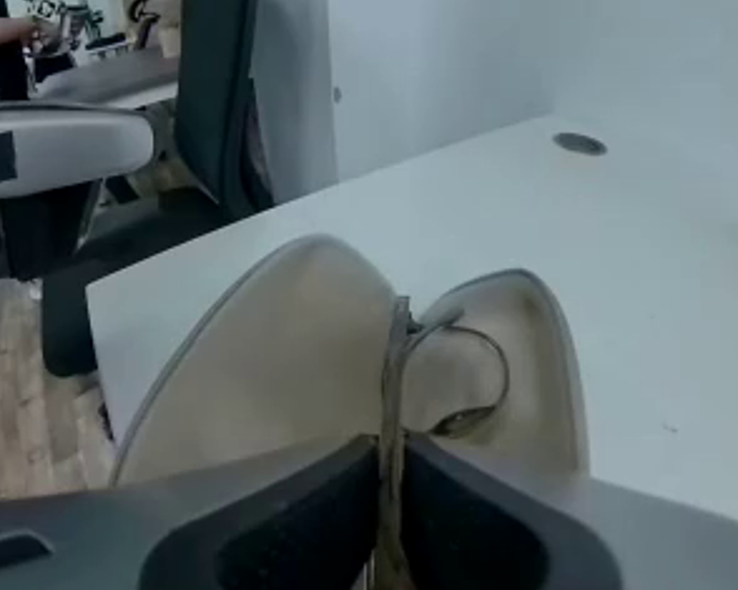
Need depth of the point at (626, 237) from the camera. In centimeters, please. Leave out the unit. 27
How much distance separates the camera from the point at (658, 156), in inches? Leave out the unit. 15
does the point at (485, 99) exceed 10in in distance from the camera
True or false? true
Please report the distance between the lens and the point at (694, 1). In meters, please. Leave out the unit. 0.27
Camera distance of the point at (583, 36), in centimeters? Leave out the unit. 40
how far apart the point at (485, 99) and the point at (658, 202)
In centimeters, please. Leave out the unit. 38
